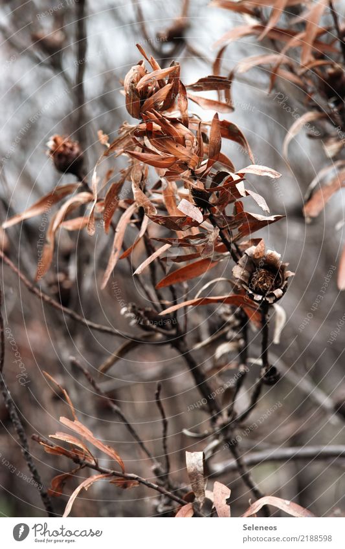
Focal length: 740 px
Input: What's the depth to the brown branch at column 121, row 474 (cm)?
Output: 48.3 cm
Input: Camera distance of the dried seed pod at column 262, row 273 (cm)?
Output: 46.3 cm
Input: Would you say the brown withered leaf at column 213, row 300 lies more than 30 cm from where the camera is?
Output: yes
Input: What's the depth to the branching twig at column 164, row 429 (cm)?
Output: 53.1 cm
